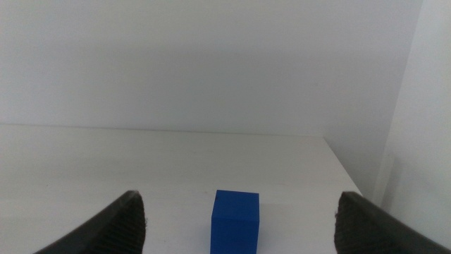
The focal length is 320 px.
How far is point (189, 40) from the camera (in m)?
0.595
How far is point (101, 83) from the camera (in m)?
0.630
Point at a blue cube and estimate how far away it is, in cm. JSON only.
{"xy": [235, 216], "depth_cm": 32.7}
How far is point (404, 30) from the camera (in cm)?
58.5
